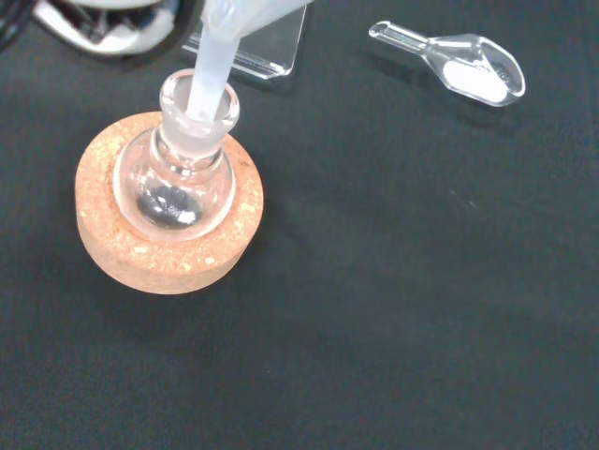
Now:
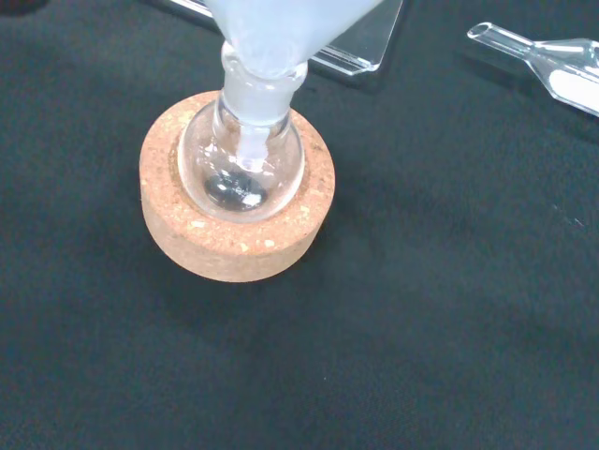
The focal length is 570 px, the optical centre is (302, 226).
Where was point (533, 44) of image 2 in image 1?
[428, 41]
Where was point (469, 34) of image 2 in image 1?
[370, 32]
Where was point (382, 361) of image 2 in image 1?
[316, 349]
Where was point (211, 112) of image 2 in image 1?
[144, 142]
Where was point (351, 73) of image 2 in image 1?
[265, 77]
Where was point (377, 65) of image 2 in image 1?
[289, 69]
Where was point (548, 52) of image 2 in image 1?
[441, 48]
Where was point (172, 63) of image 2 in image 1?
[90, 79]
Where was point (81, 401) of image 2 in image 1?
[46, 424]
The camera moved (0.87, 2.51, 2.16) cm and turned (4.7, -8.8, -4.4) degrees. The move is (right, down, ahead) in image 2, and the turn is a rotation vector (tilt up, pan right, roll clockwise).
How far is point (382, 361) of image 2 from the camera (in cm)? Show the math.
Same point in image 1: (316, 349)
Lens distortion: small
Without the rotation = (316, 349) rotated by (-4.7, 8.8, 4.4) degrees = (394, 405)
Parallax in y = 405 - 361 = 44 px
Pixels from centre = 405 - 226 = 179 px
Depth = (focal length * move down - pixels from centre * move ahead) / parallax = (570 * 2.51 - 179 * 2.16) / 44 = (1430.7 - 386.64) / 44 = 1044.06 / 44 = 23.7 cm
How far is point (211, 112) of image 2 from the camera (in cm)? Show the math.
Same point in image 1: (144, 142)
Lens distortion: small
Without the rotation = (144, 142) rotated by (-4.7, 8.8, 4.4) degrees = (241, 183)
Parallax in y = 183 - 112 = 71 px
Pixels from centre = 183 - 226 = -43 px
Depth = (focal length * move down - pixels from centre * move ahead) / parallax = (570 * 2.51 - (-43) * 2.16) / 71 = (1430.7 - (-92.88)) / 71 = 1523.58 / 71 = 21.5 cm
